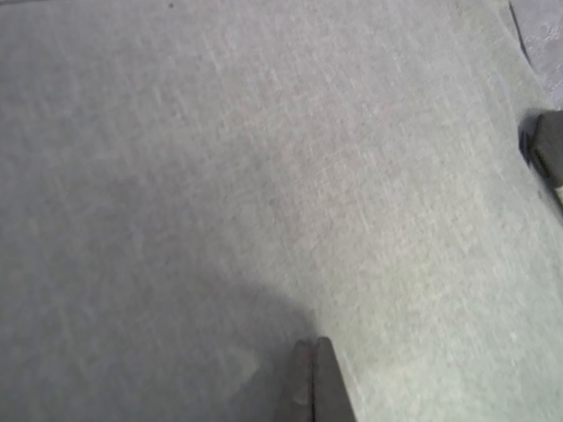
Measured from the camera, the surface at (442, 163) is 12 cm away.
The surface at (410, 18) and the surface at (442, 163) are 7 cm apart.
Of the surface at (410, 18) and the surface at (389, 418), the more distant from the viewpoint is the surface at (410, 18).
Between the surface at (344, 410) and the surface at (397, 350), the lens is nearest to the surface at (344, 410).
The surface at (248, 359) has a depth from the camera of 9 cm.
The camera's distance to the surface at (526, 210) comes out to 13 cm.
